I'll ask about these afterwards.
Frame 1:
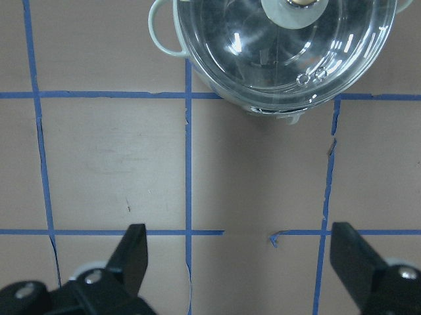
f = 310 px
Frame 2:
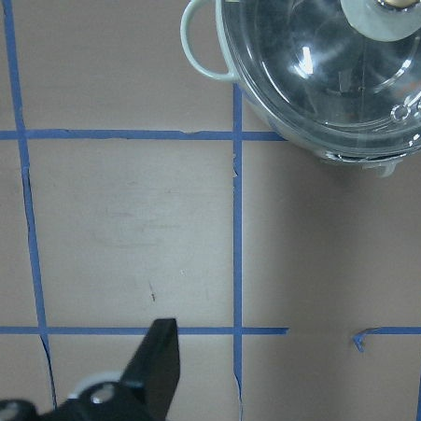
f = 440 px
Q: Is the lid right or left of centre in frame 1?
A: right
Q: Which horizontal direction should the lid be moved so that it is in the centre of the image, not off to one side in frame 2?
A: left
